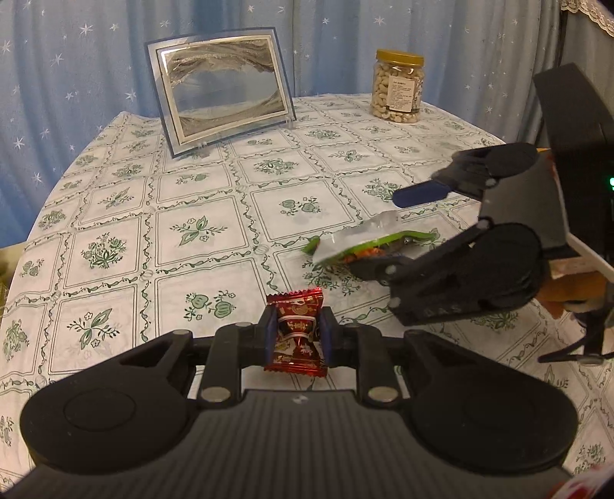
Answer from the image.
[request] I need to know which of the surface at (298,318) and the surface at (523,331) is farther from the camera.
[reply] the surface at (523,331)
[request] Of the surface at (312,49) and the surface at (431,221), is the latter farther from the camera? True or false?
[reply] false
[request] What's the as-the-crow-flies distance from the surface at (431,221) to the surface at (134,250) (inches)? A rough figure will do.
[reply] 12 in
